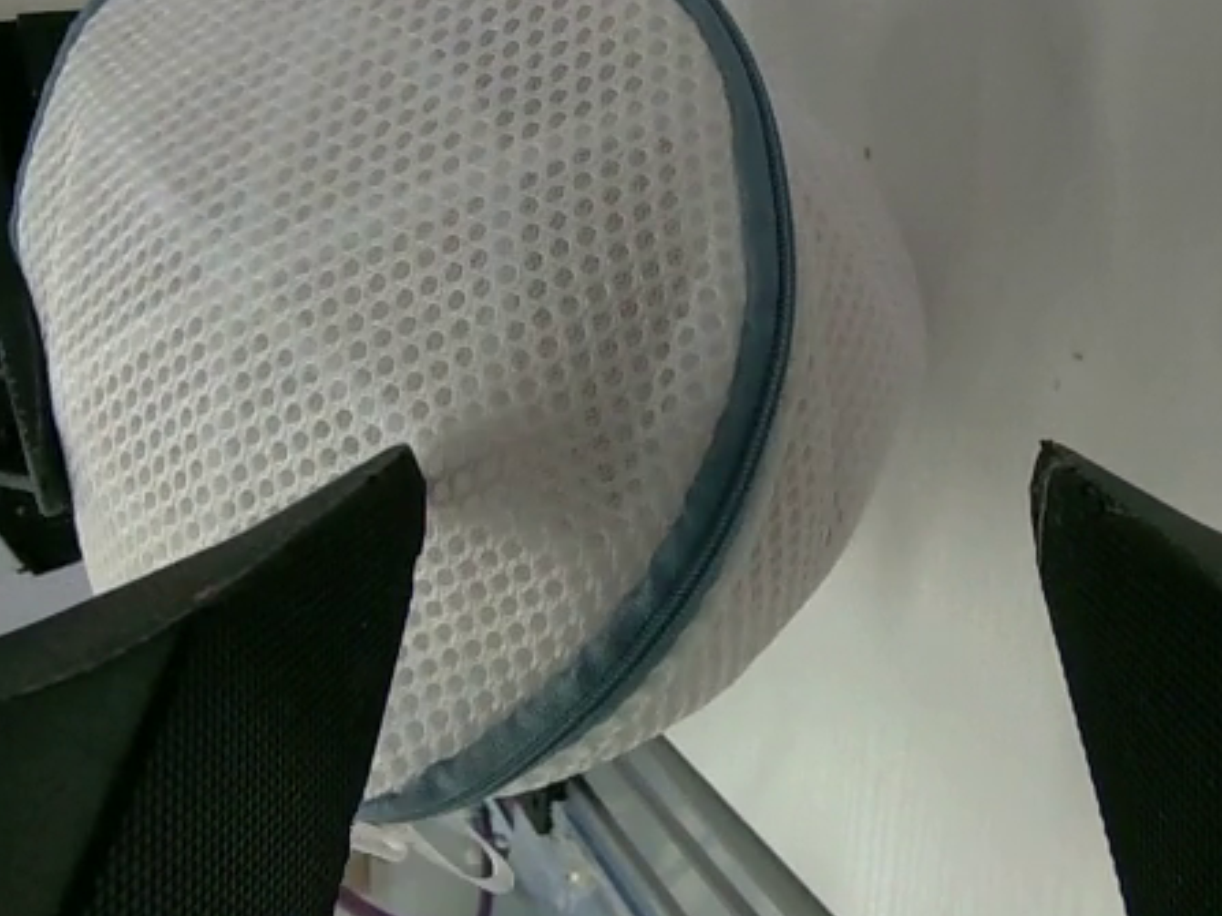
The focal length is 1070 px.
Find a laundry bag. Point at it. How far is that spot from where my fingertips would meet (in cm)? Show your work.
Where the fingertips would meet: at (725, 469), depth ≈ 14.9 cm
Laundry bag: at (411, 159), depth ≈ 15.8 cm
Ahead = object depth − fingertip depth = 15.8 − 14.9 = 0.9 cm
Right of the fingertips ≈ -4.7 cm
Down from the fingertips ≈ -4.5 cm
Straight-line distance = √(ahead² + right² + down²) = √(0.9² + (-4.7)² + (-4.5)²) = 6.6 cm
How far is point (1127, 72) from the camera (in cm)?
19.9
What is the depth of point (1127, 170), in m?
0.200
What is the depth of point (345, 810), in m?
0.118
